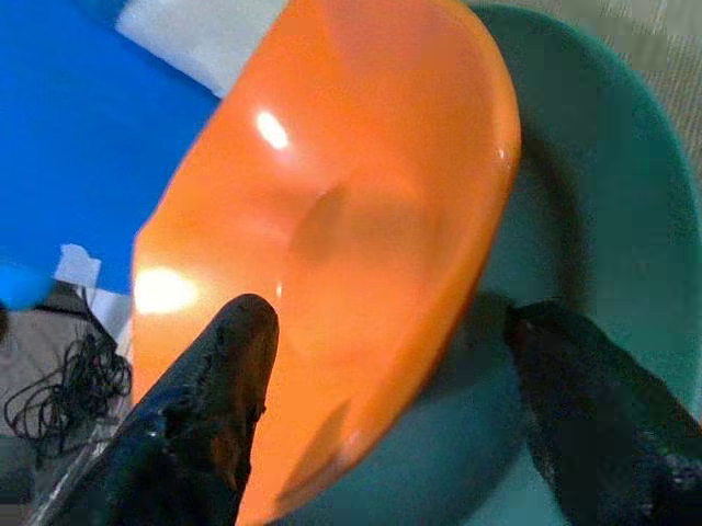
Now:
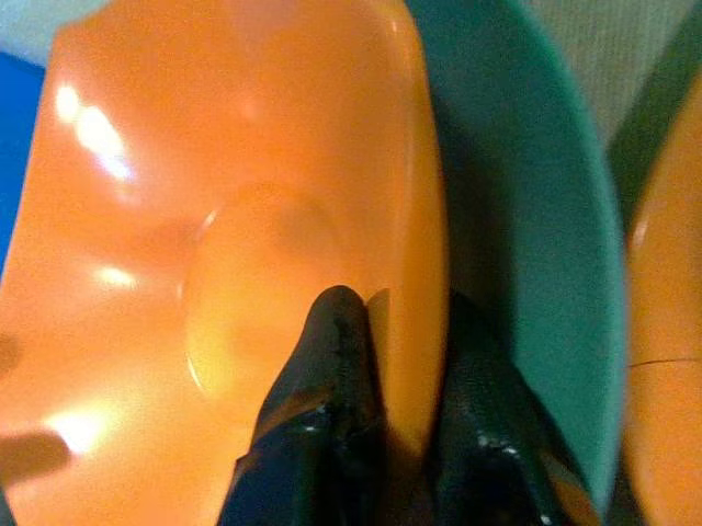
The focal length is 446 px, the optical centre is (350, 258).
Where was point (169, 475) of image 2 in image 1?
hidden
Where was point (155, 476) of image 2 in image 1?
hidden
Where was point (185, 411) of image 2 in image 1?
hidden
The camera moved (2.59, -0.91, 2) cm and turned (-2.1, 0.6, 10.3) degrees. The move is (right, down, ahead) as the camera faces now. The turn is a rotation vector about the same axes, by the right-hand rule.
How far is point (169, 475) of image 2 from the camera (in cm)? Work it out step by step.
Match in image 1: hidden, so can't triangulate
Estimated depth ≈ 15.7 cm
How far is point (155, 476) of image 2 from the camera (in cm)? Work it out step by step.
Match in image 1: hidden, so can't triangulate
Estimated depth ≈ 15.9 cm
